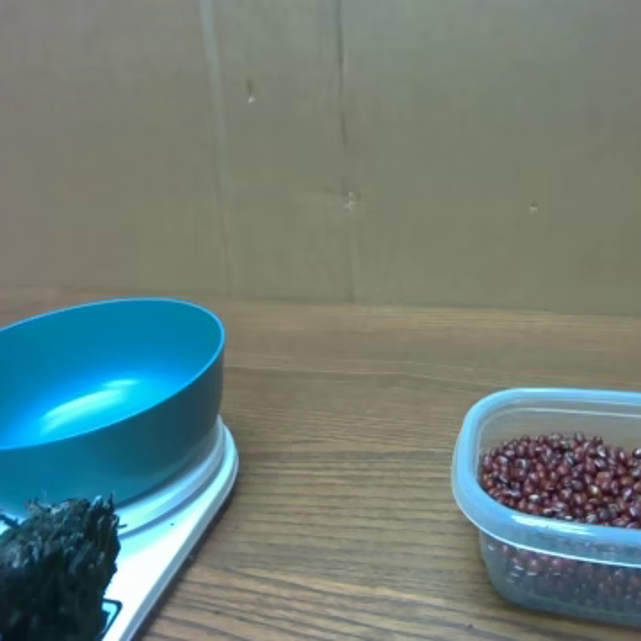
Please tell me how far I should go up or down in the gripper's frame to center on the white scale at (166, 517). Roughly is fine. Shift 16 cm down.
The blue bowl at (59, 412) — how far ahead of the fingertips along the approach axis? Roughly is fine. The blue bowl at (59, 412) is 25 cm ahead.
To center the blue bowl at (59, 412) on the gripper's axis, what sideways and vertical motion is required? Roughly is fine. Move 23 cm to the left and 15 cm down.
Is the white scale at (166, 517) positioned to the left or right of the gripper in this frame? Going by the photo, left.
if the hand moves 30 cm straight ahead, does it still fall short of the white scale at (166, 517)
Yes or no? no
